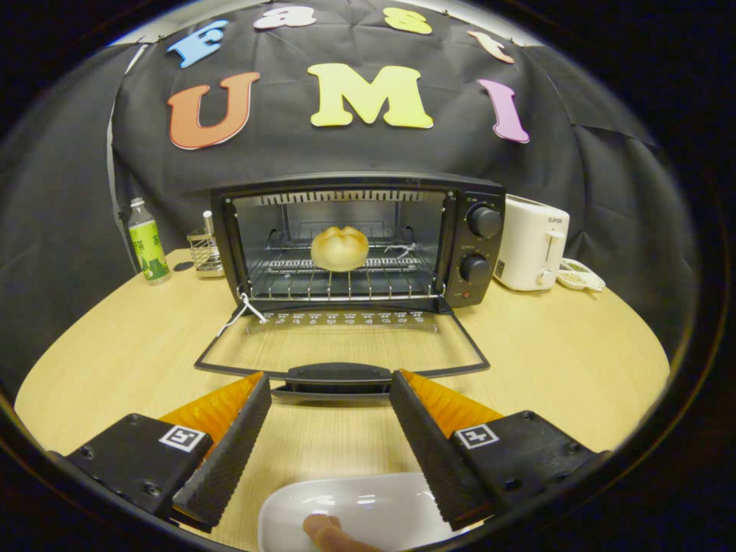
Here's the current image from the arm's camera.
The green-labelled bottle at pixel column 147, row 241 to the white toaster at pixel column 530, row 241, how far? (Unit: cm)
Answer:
67.2 cm
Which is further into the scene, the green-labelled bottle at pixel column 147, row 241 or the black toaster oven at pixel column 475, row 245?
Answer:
The green-labelled bottle
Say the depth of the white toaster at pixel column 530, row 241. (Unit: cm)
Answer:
33.3 cm
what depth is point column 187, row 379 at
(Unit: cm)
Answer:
19.2 cm
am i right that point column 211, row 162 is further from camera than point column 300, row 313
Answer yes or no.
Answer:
Yes
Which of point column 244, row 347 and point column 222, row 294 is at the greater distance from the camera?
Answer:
Point column 222, row 294
